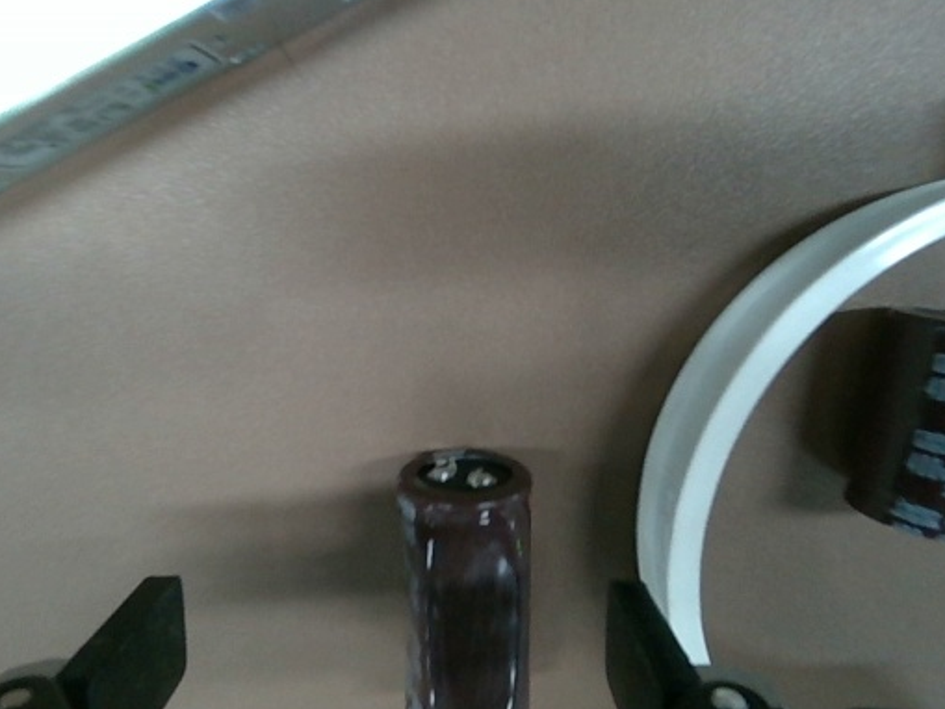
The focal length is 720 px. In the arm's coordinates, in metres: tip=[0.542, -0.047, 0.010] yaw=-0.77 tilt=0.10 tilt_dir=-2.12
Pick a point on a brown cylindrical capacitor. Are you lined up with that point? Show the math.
Brown cylindrical capacitor: pixel (466, 596)
Going straight down, the gripper lands at: (397, 582)
Error right in the image ~ 0.016 m
Error up in the image ~ 0.011 m
Image right, in the arm's axes = (cos(yaw), sin(yaw)) = (cos(-0.77), sin(-0.77)) = (0.718, -0.696)
Image up, in the arm's axes = (-sin(yaw), cos(yaw)) = (0.696, 0.718)
Move = error right * image right + error up * image up = 0.016 * (0.718, -0.696) + 0.011 * (0.696, 0.718) = (0.019, -0.003) m
Target = tip + move = (0.542, -0.047) + (0.019, -0.003) = (0.561, -0.050) m
Distance to move = sqrt(0.019**2 + (-0.003)**2) = 0.019 m
Lined up (within 0.02 m)? 0.019 < 0.02, so yes
